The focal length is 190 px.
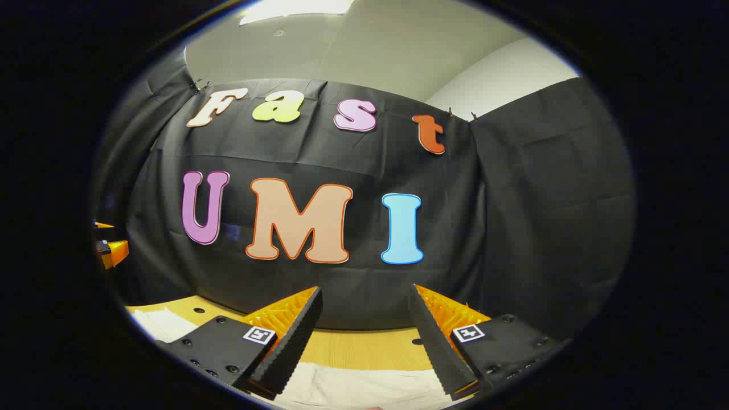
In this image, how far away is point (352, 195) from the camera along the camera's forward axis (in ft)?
1.934

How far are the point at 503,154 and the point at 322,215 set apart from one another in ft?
3.009

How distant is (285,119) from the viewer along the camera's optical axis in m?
0.588

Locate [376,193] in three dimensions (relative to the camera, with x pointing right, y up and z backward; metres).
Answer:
(0.037, 0.064, -0.623)

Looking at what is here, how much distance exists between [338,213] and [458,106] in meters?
1.612

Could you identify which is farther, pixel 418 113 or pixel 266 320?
pixel 418 113

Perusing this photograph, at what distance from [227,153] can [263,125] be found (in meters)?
0.188

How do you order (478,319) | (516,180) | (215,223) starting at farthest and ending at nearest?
(516,180)
(215,223)
(478,319)

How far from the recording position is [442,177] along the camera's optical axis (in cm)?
72.1

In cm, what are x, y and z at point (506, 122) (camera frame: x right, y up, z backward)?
(77.2, 54.3, -65.2)

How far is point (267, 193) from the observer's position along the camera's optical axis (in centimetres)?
52.0

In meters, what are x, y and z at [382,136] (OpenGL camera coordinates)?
(0.069, 0.331, -0.675)

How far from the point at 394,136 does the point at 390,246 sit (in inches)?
19.46

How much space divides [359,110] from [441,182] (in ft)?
1.632

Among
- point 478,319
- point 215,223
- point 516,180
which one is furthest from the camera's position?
point 516,180

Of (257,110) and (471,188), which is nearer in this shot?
(257,110)

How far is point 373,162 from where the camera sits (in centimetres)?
63.9

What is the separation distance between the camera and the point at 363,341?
1.567 ft

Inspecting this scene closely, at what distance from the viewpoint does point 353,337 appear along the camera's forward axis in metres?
0.498

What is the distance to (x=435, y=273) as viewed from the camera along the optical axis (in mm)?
614

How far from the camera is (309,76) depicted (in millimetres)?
1525

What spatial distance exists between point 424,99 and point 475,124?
62.09 inches

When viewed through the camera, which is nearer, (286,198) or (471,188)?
(286,198)
